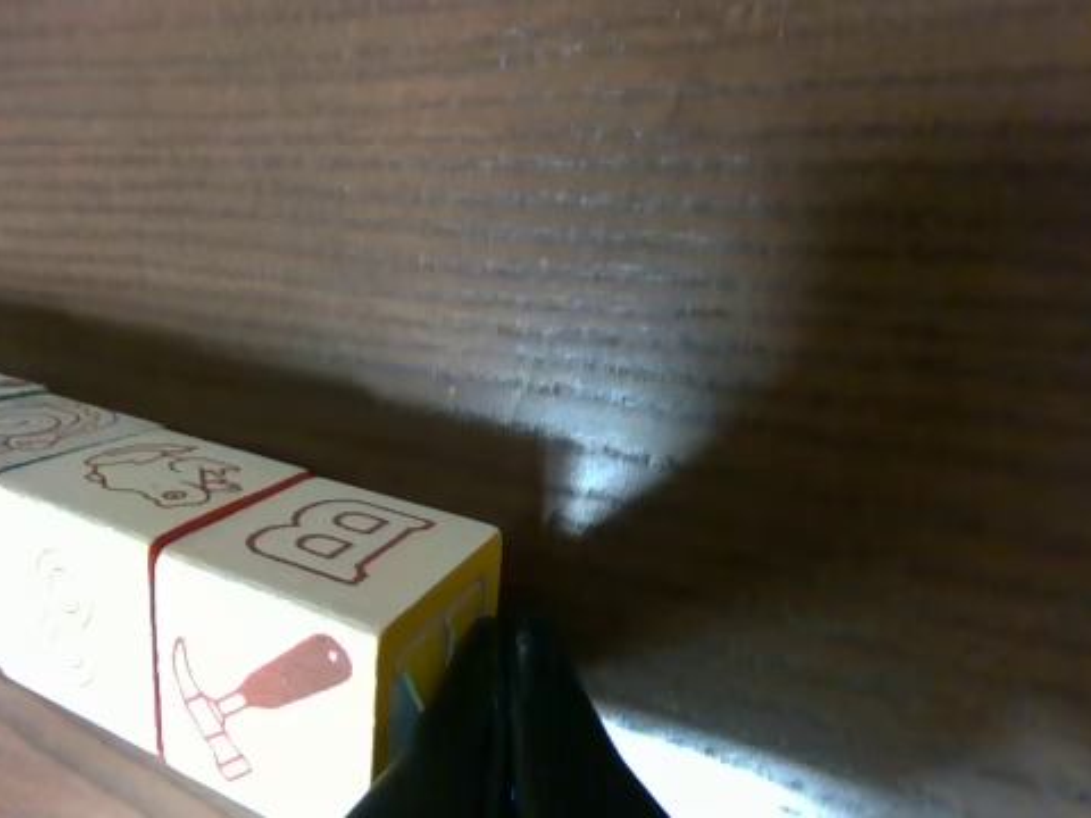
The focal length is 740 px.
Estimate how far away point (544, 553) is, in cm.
9.3
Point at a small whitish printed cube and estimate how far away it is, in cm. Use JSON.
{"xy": [101, 503], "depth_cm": 9.2}
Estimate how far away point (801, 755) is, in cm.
8.4
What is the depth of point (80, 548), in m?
0.089
